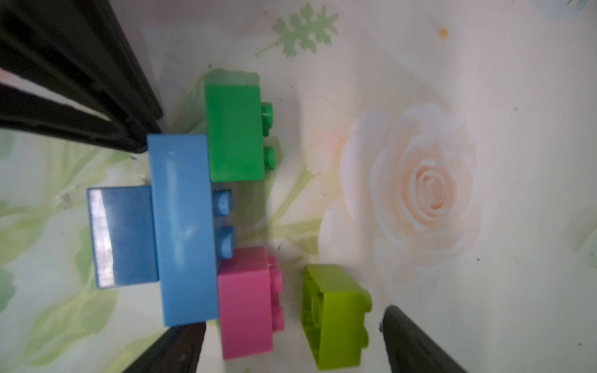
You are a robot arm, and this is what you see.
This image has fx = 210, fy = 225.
> How far off is the spot at (311,121) from whoever took this picture? Report lengths in centimeters. No need to be exact.
12
> Looking at this photo, would you say the spot at (211,335) is nearer to the camera than the spot at (80,72)?
Nope
> Not the pixel distance, the real one: how far is the spot at (311,121) from the spot at (211,335)? Report lengths in centimeters. No need to be exact.
12
